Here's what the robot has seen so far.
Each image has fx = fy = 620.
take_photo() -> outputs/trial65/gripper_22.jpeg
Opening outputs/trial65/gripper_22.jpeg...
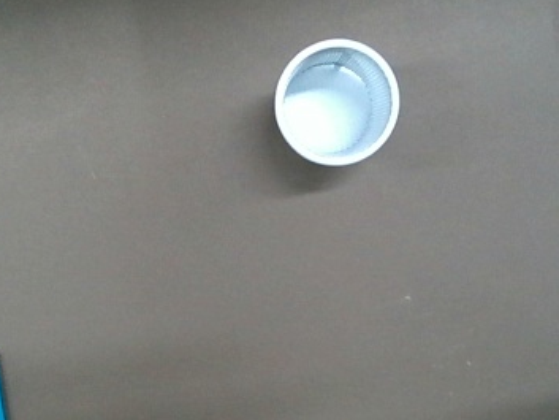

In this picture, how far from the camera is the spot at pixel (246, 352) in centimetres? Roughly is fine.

The depth is 57 centimeters.

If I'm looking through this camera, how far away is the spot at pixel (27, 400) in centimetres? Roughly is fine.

57 centimeters or so.

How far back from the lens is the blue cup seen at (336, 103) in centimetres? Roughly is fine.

Roughly 54 centimeters.

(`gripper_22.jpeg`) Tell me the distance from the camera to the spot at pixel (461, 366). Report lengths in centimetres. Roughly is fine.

58 centimeters, roughly.

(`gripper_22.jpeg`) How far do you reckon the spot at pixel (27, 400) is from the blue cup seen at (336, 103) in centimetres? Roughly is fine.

The distance is about 40 centimeters.

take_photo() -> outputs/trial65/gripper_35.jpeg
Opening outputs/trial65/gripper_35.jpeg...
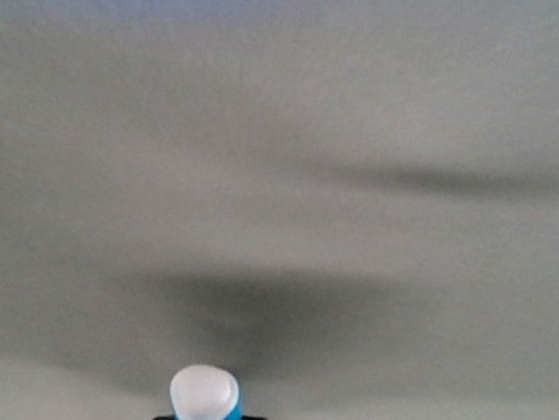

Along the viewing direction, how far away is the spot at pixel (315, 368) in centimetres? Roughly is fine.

It's about 16 centimeters away.

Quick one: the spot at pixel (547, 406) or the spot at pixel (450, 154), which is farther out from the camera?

The spot at pixel (547, 406) is further.

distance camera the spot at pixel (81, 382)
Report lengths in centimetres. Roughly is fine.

That's 17 centimeters.

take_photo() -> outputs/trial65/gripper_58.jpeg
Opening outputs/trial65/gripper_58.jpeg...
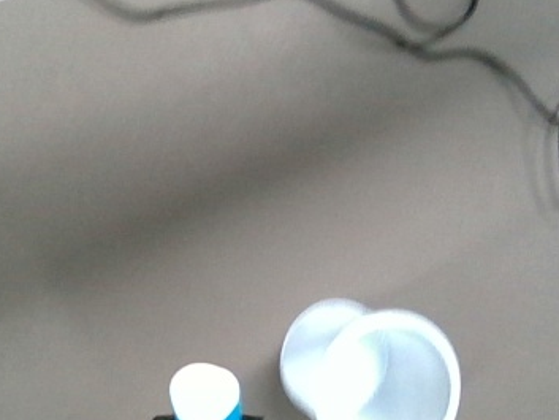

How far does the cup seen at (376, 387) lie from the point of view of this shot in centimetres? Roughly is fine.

Looks like 44 centimeters.

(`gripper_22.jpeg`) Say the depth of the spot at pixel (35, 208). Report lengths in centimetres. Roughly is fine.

That's 55 centimeters.

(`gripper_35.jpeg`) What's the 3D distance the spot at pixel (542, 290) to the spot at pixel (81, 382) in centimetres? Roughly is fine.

About 12 centimeters apart.

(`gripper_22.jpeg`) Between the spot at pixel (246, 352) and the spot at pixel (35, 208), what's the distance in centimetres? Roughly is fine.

Approximately 24 centimeters.

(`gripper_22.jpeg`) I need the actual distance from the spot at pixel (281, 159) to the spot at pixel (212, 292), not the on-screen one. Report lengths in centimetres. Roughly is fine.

Somewhere around 14 centimeters.

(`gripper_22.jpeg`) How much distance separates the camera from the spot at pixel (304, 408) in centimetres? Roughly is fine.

About 58 centimeters from the camera.

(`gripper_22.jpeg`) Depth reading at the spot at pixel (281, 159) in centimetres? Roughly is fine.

About 56 centimeters.

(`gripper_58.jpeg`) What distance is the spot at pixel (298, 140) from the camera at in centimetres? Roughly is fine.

45 centimeters, roughly.

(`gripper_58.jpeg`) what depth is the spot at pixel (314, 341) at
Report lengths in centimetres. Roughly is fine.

The spot at pixel (314, 341) sits about 43 centimeters away.

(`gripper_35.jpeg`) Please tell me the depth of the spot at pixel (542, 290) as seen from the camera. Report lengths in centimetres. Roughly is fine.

Estimated at 13 centimeters.

